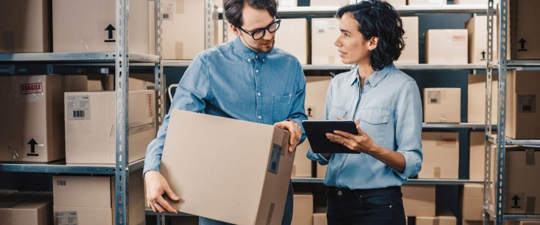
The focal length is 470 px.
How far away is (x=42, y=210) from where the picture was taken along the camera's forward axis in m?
2.01

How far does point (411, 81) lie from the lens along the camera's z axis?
1624mm

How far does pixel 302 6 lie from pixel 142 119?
206 centimetres

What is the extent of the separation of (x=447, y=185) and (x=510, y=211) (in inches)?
47.2

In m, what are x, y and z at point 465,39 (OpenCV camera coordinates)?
(1.30, -0.48, 3.11)

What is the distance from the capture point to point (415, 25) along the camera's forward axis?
3.09 metres

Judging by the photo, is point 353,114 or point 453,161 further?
point 453,161

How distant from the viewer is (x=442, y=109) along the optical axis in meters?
3.13

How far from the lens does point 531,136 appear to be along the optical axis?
2.44 meters

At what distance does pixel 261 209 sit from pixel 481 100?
2.46 m

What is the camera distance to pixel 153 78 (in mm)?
2975

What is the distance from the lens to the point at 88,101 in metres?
1.93

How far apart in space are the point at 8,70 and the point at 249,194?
8.27 ft

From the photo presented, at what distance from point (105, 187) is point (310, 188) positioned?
73.2 inches

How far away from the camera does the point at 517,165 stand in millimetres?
2463

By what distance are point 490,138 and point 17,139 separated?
7.79 feet

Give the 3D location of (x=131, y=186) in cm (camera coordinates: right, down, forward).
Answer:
(-62, 33, 207)

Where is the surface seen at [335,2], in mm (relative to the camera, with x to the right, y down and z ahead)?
(438, -738, 3141)

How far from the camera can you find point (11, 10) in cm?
198

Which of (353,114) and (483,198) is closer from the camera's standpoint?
(353,114)

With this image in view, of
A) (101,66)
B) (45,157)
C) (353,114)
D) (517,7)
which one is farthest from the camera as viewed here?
(101,66)

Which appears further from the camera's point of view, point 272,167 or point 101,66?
point 101,66

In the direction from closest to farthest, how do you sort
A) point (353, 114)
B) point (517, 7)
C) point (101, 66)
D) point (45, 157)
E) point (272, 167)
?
point (272, 167), point (353, 114), point (45, 157), point (517, 7), point (101, 66)
